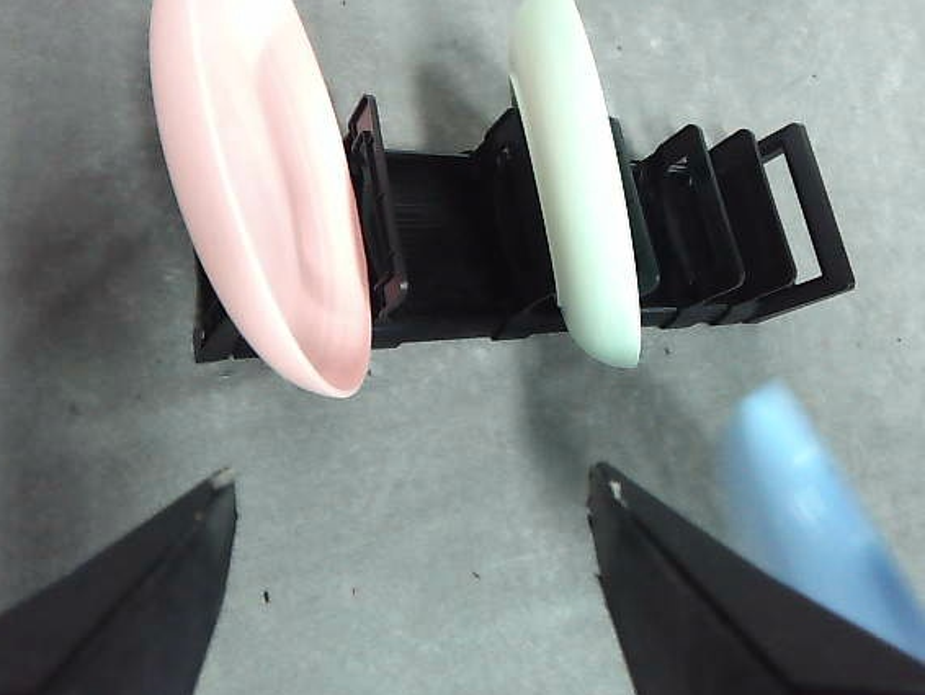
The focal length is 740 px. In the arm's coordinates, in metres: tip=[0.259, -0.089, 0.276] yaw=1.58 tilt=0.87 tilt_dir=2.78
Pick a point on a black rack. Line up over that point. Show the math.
Black rack: pixel (458, 257)
Going straight down, the gripper lands at: (200, 597)
Gap right in the picture ~ 0.124 m
Gap up in the picture ~ 0.188 m
Picture right, in the arm's axes = (cos(yaw), sin(yaw)) = (cos(1.58), sin(1.58)) = (-0.009, 1.000)
Picture up, in the arm's axes = (-sin(yaw), cos(yaw)) = (-1.000, -0.009)
Move = gap right * picture right + gap up * picture up = 0.124 * (-0.009, 1.000) + 0.188 * (-1.000, -0.009) = (-0.189, 0.122) m
New position = tip + move = (0.259, -0.089) + (-0.189, 0.122) = (0.070, 0.033) m
Distance to move = sqrt((-0.189)**2 + 0.122**2) = 0.225 m
Lined up before moving (within 0.02 m)? 0.225 >= 0.02, so no
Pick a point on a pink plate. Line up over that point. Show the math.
Pink plate: pixel (244, 110)
Going straight down, the gripper lands at: (200, 597)
Gap right in the picture ~ -0.016 m (measured in the arm's xy plane; from this camera angle, the point appears right of the landing spot)
Gap up in the picture ~ 0.194 m
Picture right, in the arm's axes = (cos(yaw), sin(yaw)) = (cos(1.58), sin(1.58)) = (-0.009, 1.000)
Picture up, in the arm's axes = (-sin(yaw), cos(yaw)) = (-1.000, -0.009)
Move = gap right * picture right + gap up * picture up = -0.016 * (-0.009, 1.000) + 0.194 * (-1.000, -0.009) = (-0.194, -0.018) m
New position = tip + move = (0.259, -0.089) + (-0.194, -0.018) = (0.065, -0.107) m
Distance to move = sqrt((-0.194)**2 + (-0.018)**2) = 0.195 m
Lined up before moving (within 0.02 m)? 0.195 >= 0.02, so no
